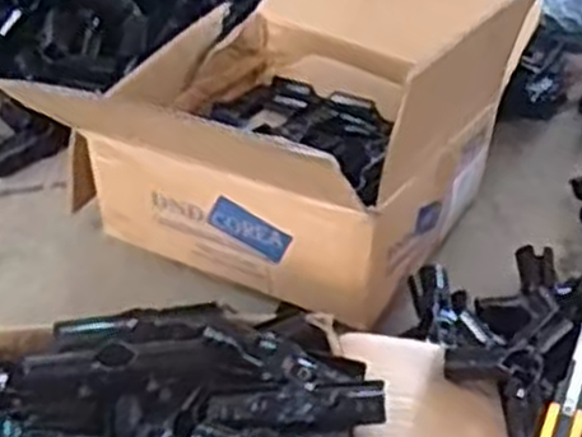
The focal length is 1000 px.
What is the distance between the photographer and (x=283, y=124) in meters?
1.099

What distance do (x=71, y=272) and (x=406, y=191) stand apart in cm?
38.5

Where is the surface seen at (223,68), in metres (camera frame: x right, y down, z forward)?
(-0.075, -0.169, 1.156)

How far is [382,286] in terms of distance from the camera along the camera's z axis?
0.934 meters

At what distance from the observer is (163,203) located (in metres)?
0.976

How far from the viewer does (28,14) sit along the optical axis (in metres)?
1.247

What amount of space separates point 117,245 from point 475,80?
430mm

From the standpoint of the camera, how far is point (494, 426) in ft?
2.640

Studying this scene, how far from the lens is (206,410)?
2.440 feet

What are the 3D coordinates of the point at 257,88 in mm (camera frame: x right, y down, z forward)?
(-38, -151, 1191)

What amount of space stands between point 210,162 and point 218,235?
85 mm

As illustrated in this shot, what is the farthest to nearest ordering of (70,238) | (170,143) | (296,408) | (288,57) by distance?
(288,57)
(70,238)
(170,143)
(296,408)

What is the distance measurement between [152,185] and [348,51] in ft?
1.136

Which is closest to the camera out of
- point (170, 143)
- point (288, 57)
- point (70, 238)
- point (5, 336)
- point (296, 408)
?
point (296, 408)

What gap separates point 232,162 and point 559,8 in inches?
23.76

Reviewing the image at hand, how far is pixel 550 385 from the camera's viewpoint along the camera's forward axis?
0.802 meters

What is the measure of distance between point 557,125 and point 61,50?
59.1 cm

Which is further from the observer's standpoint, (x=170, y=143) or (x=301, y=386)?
(x=170, y=143)

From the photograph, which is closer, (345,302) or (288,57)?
(345,302)

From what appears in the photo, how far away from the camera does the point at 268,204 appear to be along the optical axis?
3.007 feet

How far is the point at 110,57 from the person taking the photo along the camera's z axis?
1.194 meters

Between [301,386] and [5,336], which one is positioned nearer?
[301,386]

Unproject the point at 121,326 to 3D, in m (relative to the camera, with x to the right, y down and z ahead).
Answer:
(-0.132, 0.085, 0.800)
